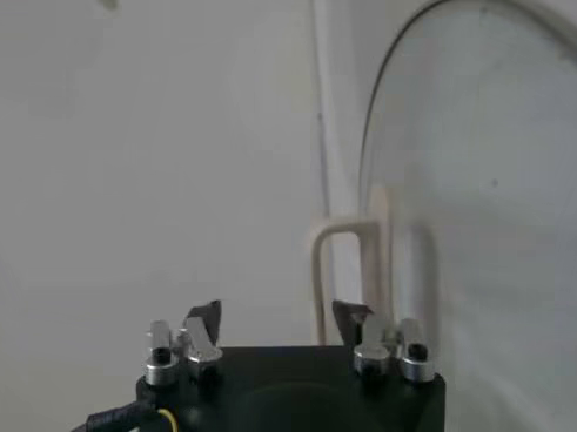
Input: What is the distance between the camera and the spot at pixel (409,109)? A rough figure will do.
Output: About 24 cm
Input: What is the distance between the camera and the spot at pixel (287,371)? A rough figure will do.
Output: About 16 cm
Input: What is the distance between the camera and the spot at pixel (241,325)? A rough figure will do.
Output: About 59 cm
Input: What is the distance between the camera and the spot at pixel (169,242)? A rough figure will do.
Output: About 57 cm
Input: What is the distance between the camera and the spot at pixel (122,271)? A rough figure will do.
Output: About 56 cm
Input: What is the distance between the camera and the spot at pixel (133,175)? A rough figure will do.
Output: About 55 cm
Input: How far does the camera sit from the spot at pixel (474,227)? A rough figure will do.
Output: About 18 cm
